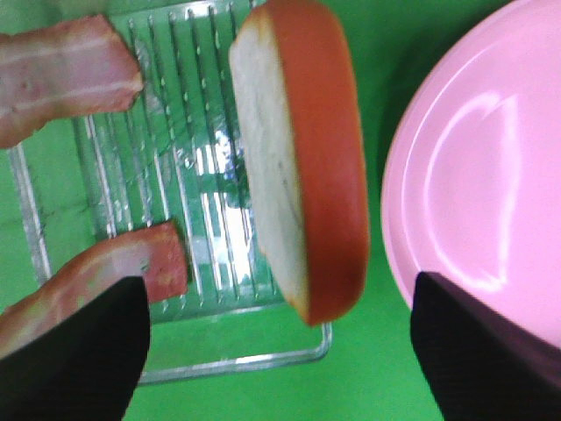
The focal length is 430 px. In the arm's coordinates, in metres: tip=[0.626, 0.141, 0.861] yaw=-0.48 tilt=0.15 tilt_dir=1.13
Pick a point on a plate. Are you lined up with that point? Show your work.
Plate: pixel (491, 174)
Going straight down, the gripper lands at: (277, 274)
Error right in the image ≈ 0.117 m
Error up in the image ≈ 0.017 m
Image right, in the arm's axes = (cos(yaw), sin(yaw)) = (cos(-0.48), sin(-0.48)) = (0.887, -0.462)
Image up, in the arm's axes = (-sin(yaw), cos(yaw)) = (0.462, 0.887)
Move = error right * image right + error up * image up = 0.117 * (0.887, -0.462) + 0.017 * (0.462, 0.887) = (0.112, -0.039) m
New position = tip + move = (0.626, 0.141) + (0.112, -0.039) = (0.738, 0.102) m
Length of the move = sqrt(0.112^2 + (-0.039)^2) = 0.119 m
Lined up (within 0.02 m)? 0.119 >= 0.02, so no
